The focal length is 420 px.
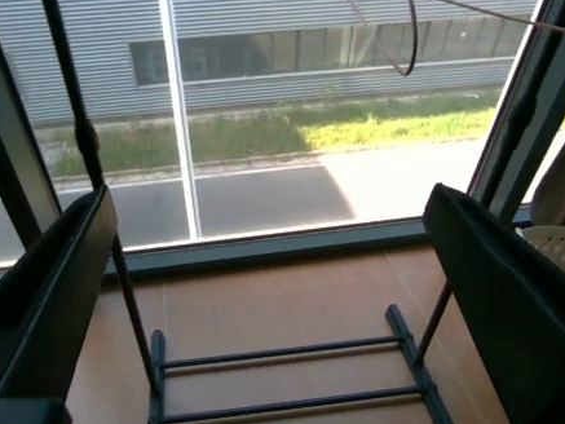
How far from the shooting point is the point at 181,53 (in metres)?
1.10

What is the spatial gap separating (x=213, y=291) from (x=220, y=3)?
872 mm

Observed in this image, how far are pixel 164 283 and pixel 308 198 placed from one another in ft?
1.92

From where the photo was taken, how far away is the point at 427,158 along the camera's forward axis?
152.0 centimetres

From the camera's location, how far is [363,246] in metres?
1.58

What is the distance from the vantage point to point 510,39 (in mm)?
1281

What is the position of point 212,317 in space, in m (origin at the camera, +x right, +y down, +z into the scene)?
(-0.224, 0.336, 1.323)

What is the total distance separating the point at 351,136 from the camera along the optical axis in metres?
1.39

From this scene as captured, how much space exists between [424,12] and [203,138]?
70.3 cm

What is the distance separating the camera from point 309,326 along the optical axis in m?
1.32

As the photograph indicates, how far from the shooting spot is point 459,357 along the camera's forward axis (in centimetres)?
125.6

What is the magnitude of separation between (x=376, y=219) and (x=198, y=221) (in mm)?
686

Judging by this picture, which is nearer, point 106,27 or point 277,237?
point 106,27

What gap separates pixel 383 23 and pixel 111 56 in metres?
0.73

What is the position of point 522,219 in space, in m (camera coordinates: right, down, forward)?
(0.921, 0.028, 1.711)

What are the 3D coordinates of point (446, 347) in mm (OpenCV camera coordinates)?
(480, 399, 1282)

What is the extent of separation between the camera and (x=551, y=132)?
1.32m

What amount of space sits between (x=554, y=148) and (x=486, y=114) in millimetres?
322

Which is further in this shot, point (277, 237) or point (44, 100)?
point (277, 237)

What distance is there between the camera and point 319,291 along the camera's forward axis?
1429mm
